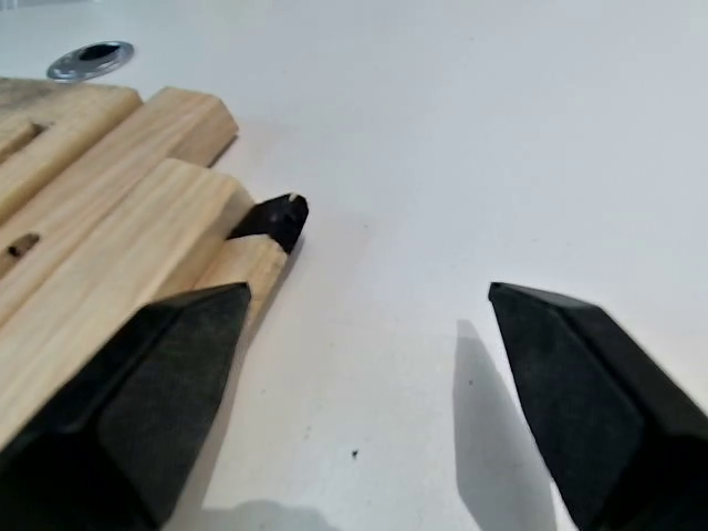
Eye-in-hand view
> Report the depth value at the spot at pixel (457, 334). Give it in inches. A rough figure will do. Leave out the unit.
4
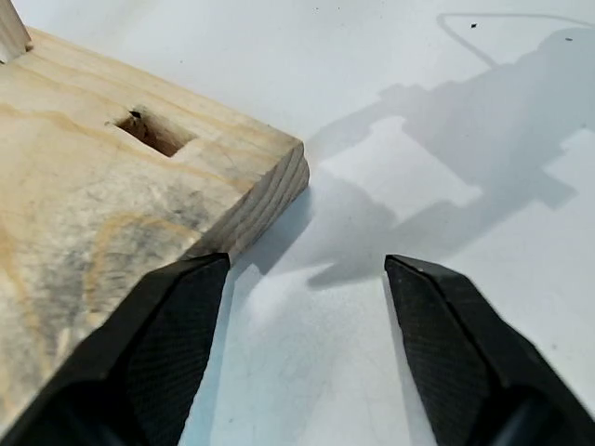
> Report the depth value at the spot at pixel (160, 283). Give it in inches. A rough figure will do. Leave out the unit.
3
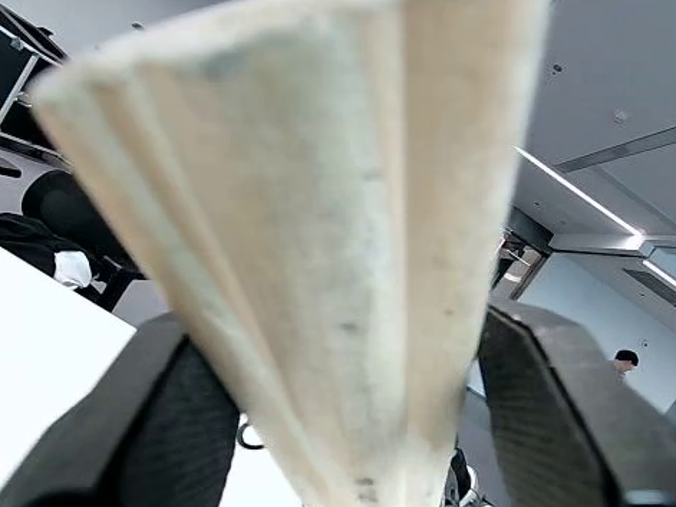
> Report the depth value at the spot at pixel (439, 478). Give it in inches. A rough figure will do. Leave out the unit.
4
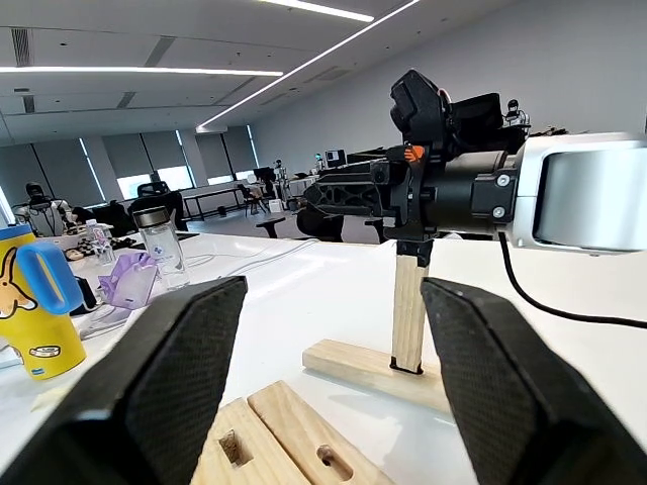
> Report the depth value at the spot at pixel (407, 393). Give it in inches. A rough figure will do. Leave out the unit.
10
